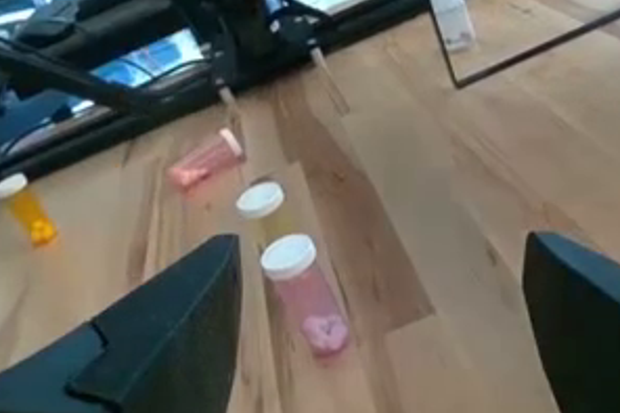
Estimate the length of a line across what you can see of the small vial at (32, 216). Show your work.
Physical size: about 6.6 cm
Edge pixels: (4, 179), (51, 240)
Apparent size = sqrt((51 - 4)^2 + (240 - 179)^2) = 77 px
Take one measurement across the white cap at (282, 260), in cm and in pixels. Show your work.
Physical size: about 2.6 cm
Edge pixels: (265, 269), (314, 245)
Apparent size = sqrt((314 - 265)^2 + (269 - 245)^2) = 55 px
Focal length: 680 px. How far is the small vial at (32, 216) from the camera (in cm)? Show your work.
Distance = focal length * physical size / apparent size = 680 * 6.6 / 77 = 58.3 cm
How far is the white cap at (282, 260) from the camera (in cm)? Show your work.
Distance = focal length * physical size / apparent size = 680 * 2.6 / 55 = 32.1 cm
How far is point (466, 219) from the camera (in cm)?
40.2
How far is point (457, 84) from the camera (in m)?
0.56
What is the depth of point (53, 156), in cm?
74.8
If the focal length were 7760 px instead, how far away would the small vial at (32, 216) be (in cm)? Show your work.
Distance = focal length * physical size / apparent size = 7760 * 6.6 / 77 = 665.1 cm
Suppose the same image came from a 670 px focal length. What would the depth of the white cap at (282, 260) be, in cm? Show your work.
Distance = focal length * physical size / apparent size = 670 * 2.6 / 55 = 31.7 cm
